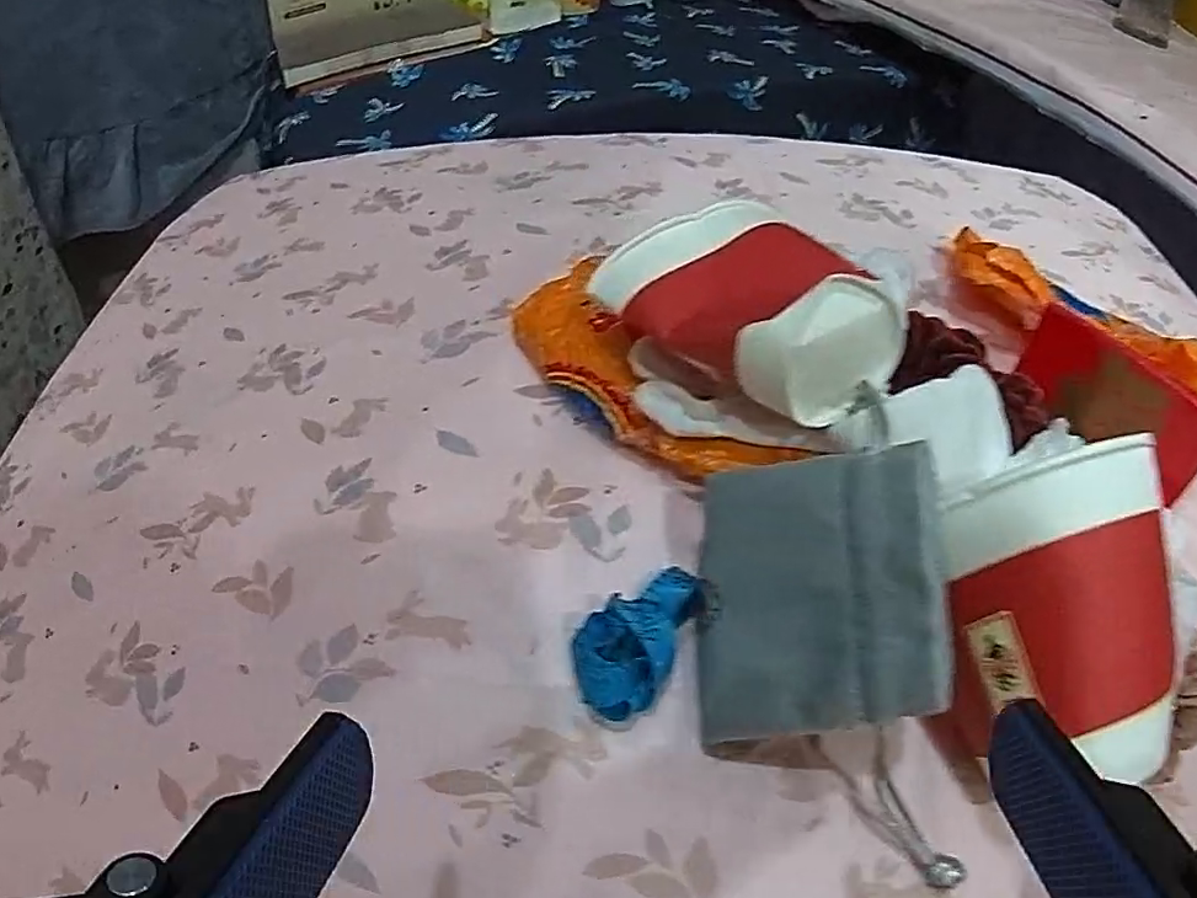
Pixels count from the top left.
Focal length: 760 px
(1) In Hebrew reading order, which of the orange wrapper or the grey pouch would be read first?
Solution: the grey pouch
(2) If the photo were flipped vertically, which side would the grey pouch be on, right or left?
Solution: right
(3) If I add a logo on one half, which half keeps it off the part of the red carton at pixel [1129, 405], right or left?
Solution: left
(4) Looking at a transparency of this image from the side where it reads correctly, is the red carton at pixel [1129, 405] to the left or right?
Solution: right
